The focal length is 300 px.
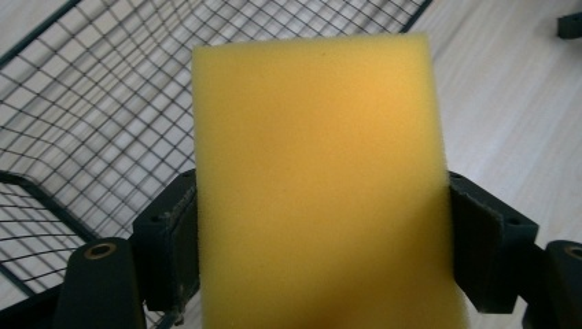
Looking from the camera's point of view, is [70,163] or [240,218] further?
[70,163]

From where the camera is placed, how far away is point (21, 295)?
19.0 cm

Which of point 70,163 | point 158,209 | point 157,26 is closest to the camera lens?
point 158,209

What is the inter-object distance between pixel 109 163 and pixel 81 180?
0.021m

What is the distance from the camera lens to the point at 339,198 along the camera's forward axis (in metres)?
0.072

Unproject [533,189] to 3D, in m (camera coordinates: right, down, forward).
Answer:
(0.188, 0.020, 0.229)

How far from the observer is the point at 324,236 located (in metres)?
0.071

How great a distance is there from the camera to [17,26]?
0.754 ft

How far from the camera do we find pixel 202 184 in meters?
0.073

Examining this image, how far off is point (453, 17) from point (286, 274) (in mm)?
280

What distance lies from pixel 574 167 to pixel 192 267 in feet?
0.977

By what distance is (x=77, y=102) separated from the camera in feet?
0.721

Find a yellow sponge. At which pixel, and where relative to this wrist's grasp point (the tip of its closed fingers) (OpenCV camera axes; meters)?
(316,185), offset (-0.004, -0.002, -0.042)

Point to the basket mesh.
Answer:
[103, 108]

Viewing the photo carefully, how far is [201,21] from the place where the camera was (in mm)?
239

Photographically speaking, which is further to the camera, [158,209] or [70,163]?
[70,163]

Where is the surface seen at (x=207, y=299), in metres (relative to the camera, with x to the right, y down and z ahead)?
(-0.020, 0.032, 0.071)

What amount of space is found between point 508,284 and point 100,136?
0.245 metres

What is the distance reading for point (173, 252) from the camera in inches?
2.51
